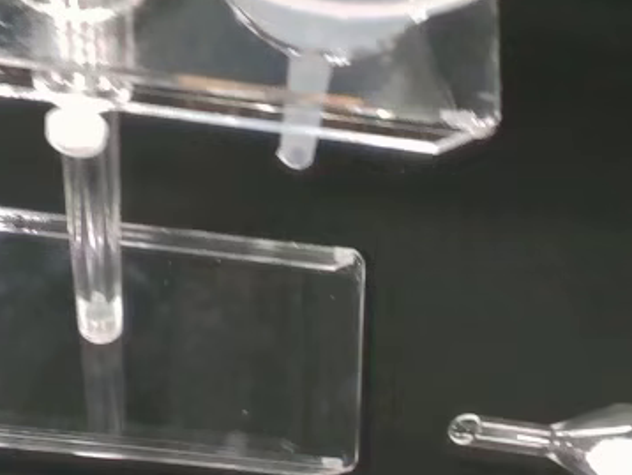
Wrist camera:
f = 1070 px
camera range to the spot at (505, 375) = 41.9 centimetres
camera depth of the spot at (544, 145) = 48.8 centimetres
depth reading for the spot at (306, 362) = 40.8 centimetres
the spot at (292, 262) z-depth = 43.2 centimetres
